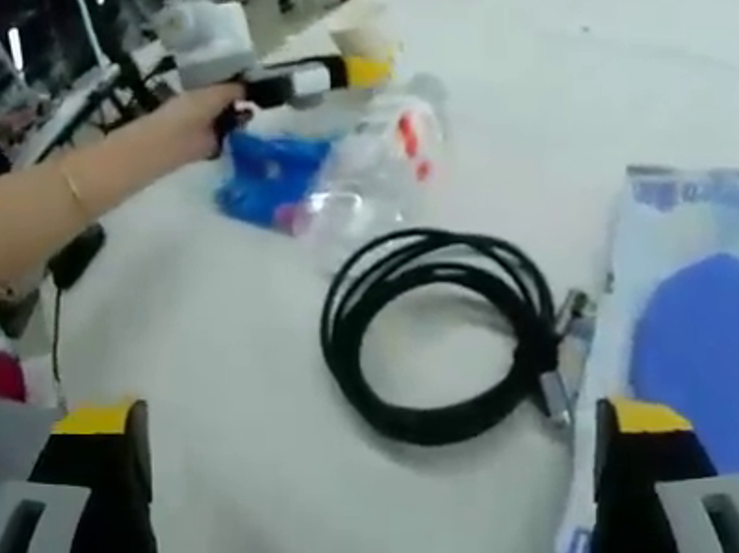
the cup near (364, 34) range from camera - 29.8 cm
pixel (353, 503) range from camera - 15.7 cm
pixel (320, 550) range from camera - 14.7 cm
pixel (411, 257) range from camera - 21.9 cm
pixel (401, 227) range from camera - 24.3 cm
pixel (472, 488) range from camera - 14.4 cm
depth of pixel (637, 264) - 15.9 cm
